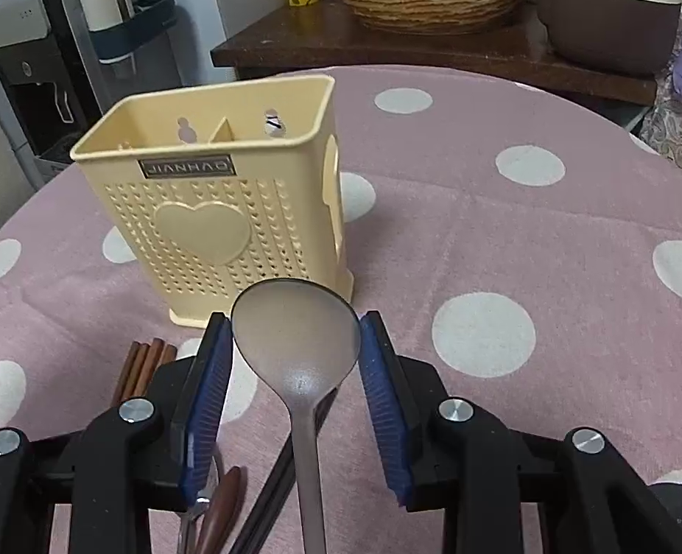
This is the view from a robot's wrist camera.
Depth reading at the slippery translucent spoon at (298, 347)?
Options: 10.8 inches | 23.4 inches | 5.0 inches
5.0 inches
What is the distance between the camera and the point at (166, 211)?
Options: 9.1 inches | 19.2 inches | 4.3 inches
9.1 inches
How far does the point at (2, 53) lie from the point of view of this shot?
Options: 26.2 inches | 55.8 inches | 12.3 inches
26.2 inches
